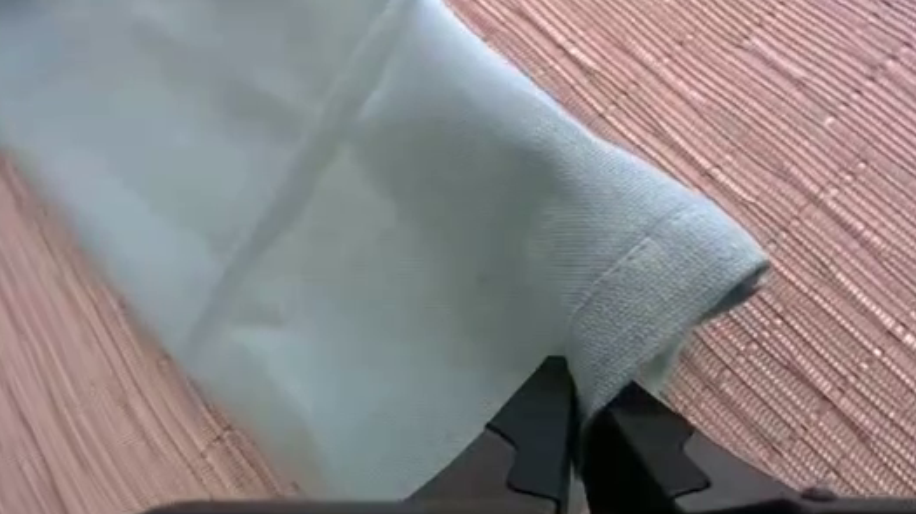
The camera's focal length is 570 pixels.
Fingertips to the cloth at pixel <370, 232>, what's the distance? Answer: approx 9.1 centimeters
